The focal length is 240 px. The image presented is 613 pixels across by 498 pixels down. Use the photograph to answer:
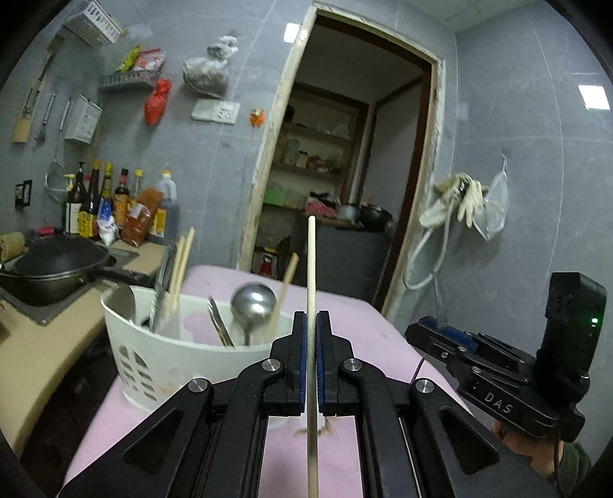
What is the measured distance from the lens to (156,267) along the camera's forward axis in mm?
519

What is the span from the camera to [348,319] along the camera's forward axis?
0.503 metres

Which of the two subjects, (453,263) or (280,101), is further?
(453,263)

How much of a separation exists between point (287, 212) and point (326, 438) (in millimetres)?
2073

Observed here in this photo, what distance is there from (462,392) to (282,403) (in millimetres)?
111

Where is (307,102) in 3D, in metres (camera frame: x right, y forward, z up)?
(0.002, 1.930, 1.519)

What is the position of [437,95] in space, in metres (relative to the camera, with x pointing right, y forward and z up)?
(0.653, 0.837, 0.823)

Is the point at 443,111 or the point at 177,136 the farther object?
the point at 443,111

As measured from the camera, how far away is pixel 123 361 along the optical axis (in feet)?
0.470

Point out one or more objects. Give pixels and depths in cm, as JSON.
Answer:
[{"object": "round silver metal ladle", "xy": [252, 298], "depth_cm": 21.6}]

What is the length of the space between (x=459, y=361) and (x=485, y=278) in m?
0.812

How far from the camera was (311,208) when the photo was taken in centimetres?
195.3

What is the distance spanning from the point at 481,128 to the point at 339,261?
106.5cm

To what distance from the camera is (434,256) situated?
100.8cm

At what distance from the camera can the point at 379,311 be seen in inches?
45.95

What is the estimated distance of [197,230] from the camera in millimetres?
806

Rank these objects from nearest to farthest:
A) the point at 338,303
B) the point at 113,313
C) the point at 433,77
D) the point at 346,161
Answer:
the point at 113,313 → the point at 338,303 → the point at 433,77 → the point at 346,161

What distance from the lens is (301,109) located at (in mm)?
1940
